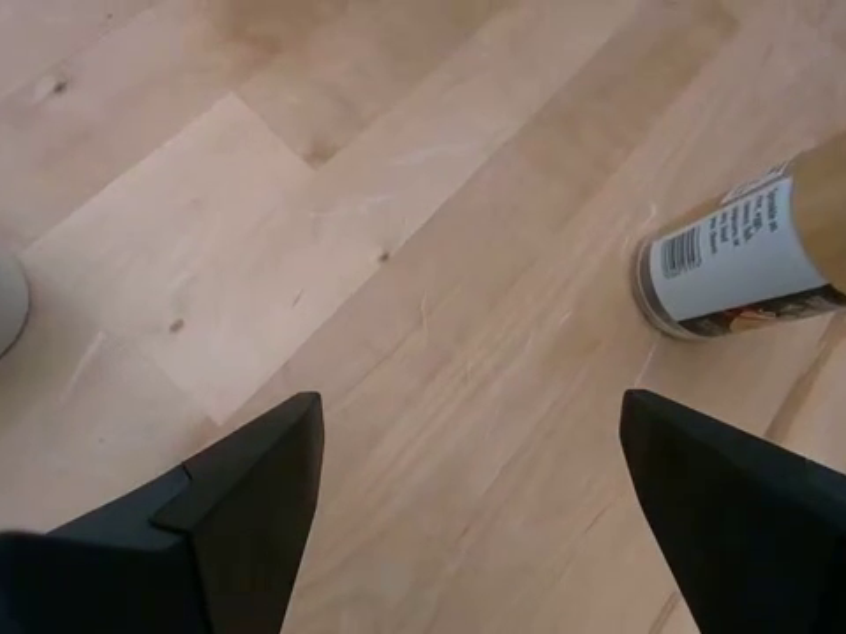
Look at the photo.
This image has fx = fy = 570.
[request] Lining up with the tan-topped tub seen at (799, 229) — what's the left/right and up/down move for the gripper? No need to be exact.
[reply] right 12 cm / up 2 cm
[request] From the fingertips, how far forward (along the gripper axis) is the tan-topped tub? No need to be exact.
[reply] 9 cm
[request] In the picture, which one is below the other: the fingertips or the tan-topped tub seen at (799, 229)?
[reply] the fingertips
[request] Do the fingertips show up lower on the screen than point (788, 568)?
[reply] no
